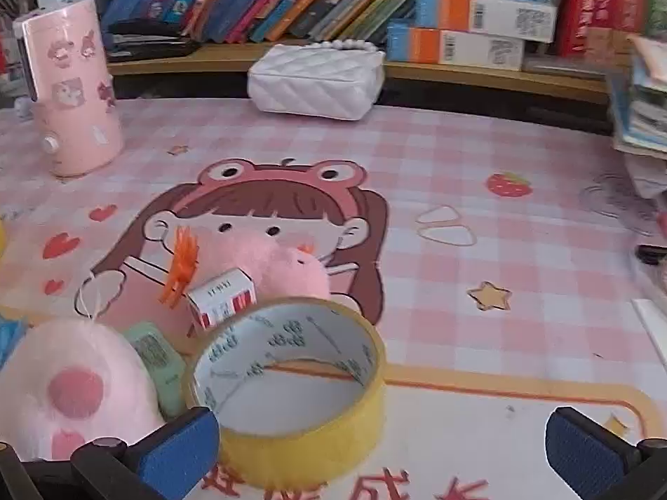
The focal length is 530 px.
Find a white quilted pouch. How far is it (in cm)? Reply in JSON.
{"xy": [334, 79], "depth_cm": 45.3}
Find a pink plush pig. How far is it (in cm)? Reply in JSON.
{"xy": [73, 383], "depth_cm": 16.4}
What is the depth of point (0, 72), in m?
0.563
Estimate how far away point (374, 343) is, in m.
0.227
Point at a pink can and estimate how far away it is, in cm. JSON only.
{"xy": [61, 41], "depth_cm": 34.6}
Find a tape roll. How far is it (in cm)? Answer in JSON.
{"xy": [271, 456], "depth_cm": 19.7}
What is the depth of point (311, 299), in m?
0.249
